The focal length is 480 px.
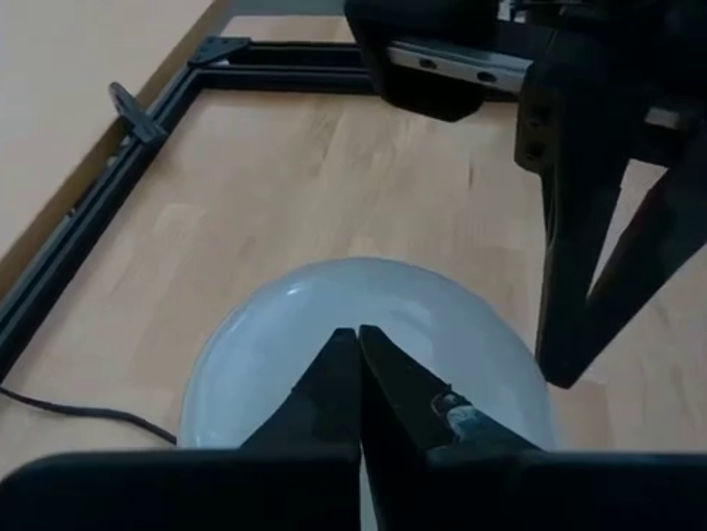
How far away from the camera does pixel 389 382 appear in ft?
0.259

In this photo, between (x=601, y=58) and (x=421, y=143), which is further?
(x=421, y=143)

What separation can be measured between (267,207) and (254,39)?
23.0 cm

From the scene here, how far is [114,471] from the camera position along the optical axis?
0.110ft

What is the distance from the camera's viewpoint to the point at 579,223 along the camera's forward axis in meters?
0.142

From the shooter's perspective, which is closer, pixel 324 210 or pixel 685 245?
pixel 685 245

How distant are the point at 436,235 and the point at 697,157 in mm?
218

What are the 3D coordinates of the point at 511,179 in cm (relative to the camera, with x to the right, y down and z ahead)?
(11.8, -6.5, 36.9)

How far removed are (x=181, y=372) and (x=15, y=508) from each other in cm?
27.2

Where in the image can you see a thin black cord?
(62, 410)

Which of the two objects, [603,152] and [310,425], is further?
[603,152]

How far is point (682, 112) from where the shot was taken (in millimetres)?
132

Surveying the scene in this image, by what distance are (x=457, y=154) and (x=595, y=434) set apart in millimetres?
223

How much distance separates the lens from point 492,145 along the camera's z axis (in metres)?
0.389

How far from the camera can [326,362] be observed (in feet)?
0.282

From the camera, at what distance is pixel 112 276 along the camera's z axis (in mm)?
333

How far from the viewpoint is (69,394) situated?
0.282 meters

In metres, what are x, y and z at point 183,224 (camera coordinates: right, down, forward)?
(-0.132, -0.031, 0.358)
